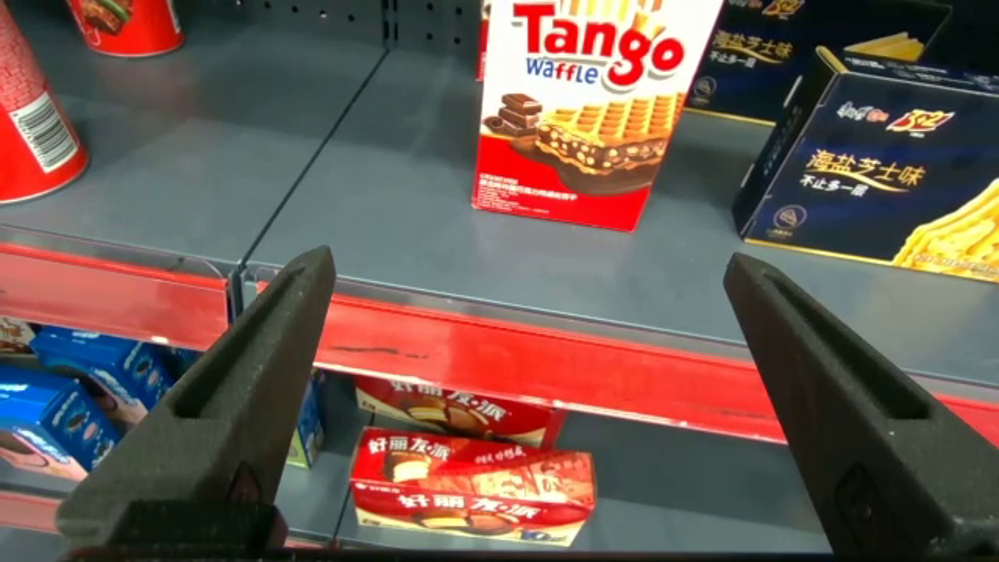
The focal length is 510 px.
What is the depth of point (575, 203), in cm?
30.1
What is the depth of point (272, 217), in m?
0.283
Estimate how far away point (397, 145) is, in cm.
34.6
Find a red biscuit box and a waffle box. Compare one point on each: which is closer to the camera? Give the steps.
Red biscuit box: pixel (469, 478), depth ≈ 50.6 cm
Waffle box: pixel (586, 108), depth ≈ 25.6 cm
Depths: 25.6 < 50.6
Closer: waffle box
